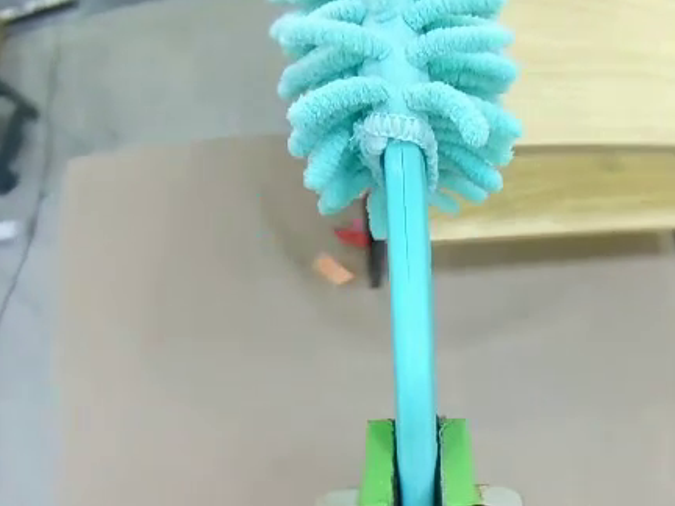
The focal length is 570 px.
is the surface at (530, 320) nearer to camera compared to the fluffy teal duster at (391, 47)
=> no
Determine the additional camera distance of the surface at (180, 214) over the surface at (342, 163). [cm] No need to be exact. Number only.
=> 53
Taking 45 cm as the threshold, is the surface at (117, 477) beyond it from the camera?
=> yes
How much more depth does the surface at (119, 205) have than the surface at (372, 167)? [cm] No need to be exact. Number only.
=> 55
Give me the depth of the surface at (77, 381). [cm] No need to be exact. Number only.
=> 62
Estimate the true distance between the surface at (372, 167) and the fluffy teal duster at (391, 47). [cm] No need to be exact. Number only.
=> 3
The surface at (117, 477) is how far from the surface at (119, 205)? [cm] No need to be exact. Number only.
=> 33
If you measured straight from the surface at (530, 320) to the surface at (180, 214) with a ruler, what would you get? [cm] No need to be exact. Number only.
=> 43
